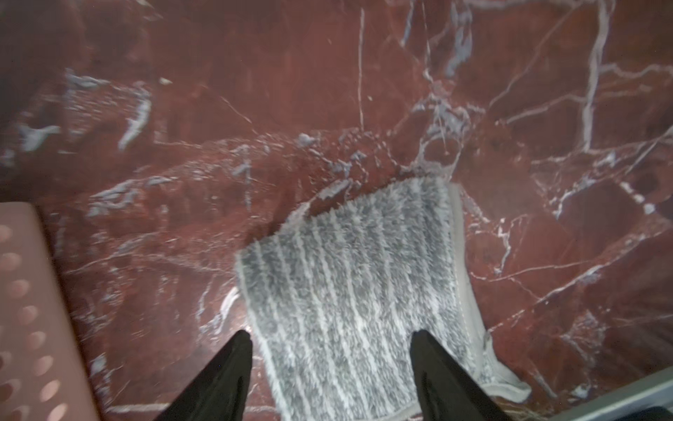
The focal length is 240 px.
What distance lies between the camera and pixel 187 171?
14.3 cm

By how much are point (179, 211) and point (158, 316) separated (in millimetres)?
68

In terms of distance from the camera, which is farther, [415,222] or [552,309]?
[552,309]

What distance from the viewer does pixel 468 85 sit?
0.447ft

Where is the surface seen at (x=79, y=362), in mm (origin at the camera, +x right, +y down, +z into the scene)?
(-163, 95, 153)

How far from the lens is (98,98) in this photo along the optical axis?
0.14 metres

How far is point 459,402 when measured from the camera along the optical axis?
0.06 metres

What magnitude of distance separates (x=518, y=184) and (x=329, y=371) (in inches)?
6.06

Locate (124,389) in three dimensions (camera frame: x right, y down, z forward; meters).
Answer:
(-0.141, 0.117, 0.162)

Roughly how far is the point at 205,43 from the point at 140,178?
0.274 feet

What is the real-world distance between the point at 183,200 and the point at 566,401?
284mm

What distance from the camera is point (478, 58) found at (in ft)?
0.44

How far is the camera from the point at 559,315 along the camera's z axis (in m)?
0.15

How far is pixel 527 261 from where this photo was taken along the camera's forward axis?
150 millimetres

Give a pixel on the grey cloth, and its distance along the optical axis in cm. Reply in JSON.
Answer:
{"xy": [350, 283], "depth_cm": 13.6}

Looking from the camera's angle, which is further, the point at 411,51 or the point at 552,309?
the point at 552,309

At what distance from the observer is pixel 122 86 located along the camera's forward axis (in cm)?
13.7

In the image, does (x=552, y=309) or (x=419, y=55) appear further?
(x=552, y=309)
